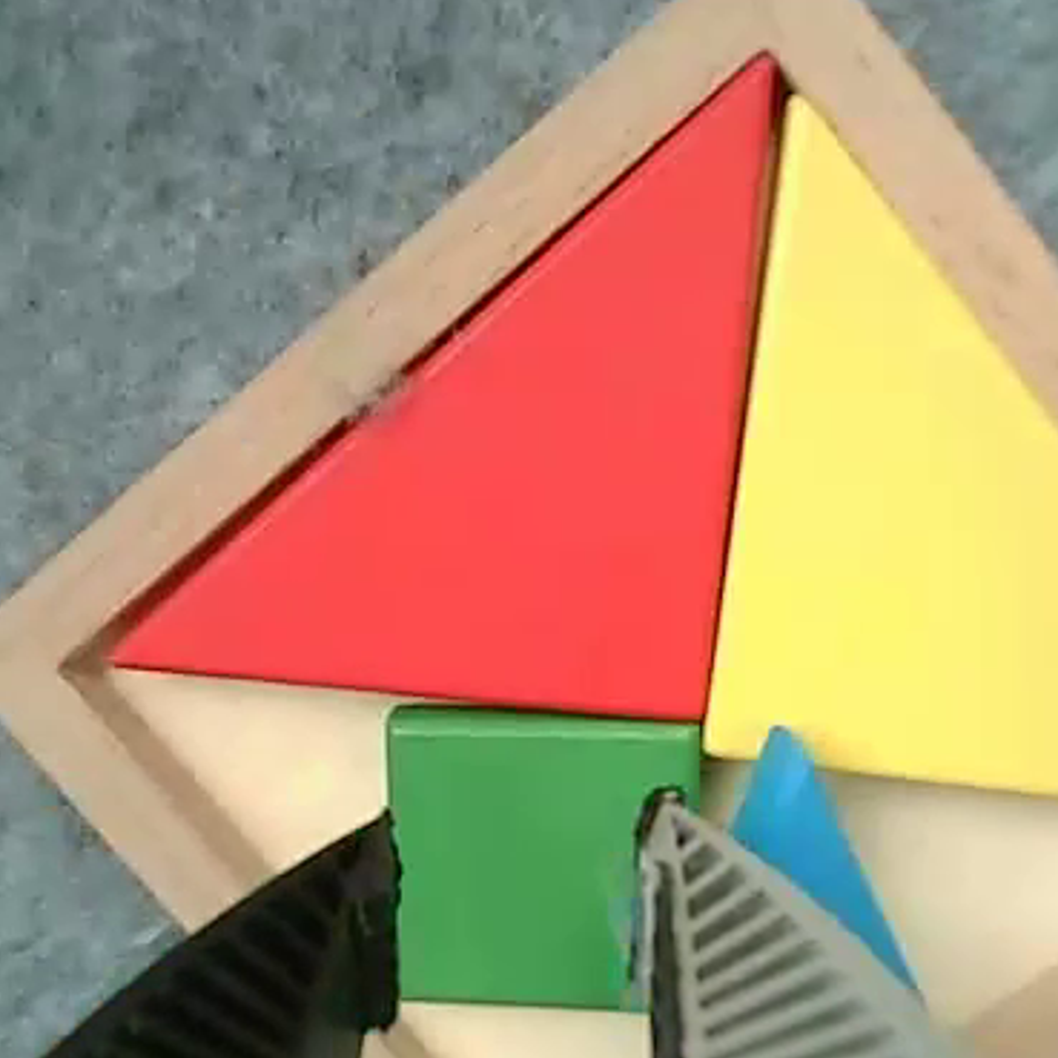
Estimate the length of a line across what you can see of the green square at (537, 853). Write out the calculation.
Physical span ~ 3.5 cm
Edges: (530, 1004), (545, 715)
Span in the image = sqrt((545 - 530)**2 + (1004 - 715)**2) = 289 px
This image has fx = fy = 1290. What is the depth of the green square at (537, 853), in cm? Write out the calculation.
Depth = focal length * physical span / span in the image = 1290 * 3.5 / 289 = 15.6 cm
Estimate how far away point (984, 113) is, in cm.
13.5
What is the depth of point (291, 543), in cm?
14.3
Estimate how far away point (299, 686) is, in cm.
14.7
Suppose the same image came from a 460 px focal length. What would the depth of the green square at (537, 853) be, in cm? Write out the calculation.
Depth = focal length * physical span / span in the image = 460 * 3.5 / 289 = 5.6 cm
